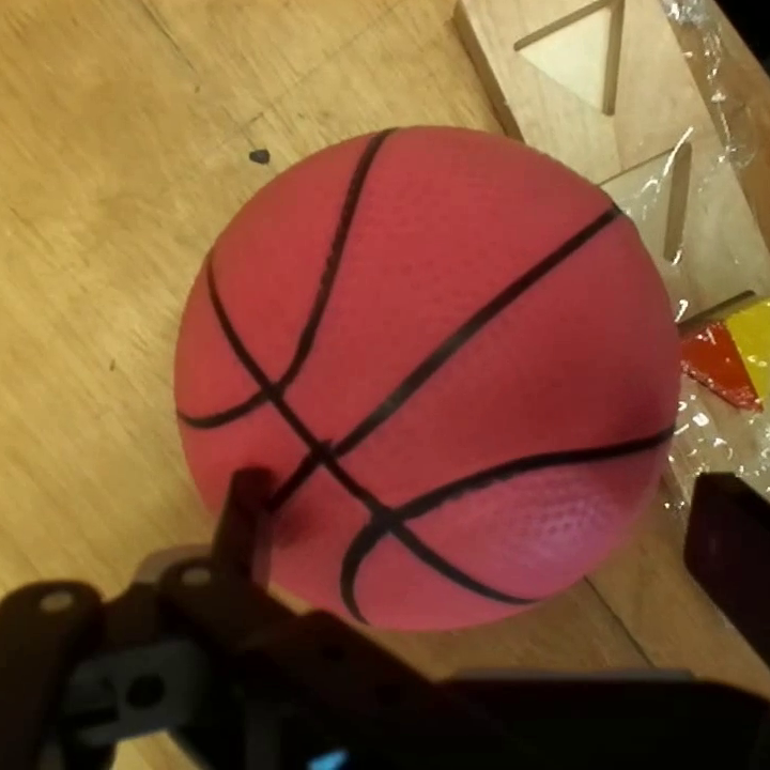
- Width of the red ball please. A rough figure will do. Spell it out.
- eleven centimetres
